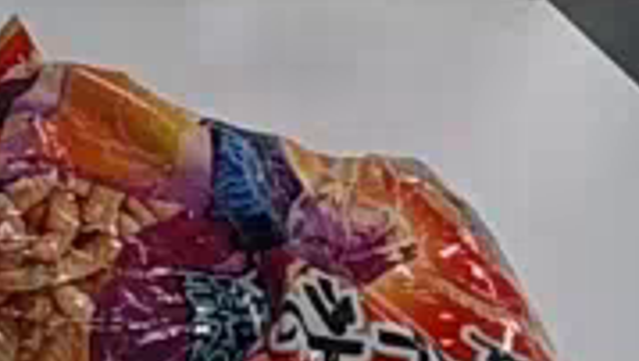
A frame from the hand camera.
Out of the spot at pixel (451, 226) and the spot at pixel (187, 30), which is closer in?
the spot at pixel (451, 226)
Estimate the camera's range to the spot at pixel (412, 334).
9 inches
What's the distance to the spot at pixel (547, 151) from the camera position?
18 inches
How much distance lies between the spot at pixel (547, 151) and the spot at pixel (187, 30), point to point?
8 inches
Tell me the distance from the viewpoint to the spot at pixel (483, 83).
20 inches
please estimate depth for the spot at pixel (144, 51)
16 inches
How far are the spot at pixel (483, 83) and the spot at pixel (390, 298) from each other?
12 inches
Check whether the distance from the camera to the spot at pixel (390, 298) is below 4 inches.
no
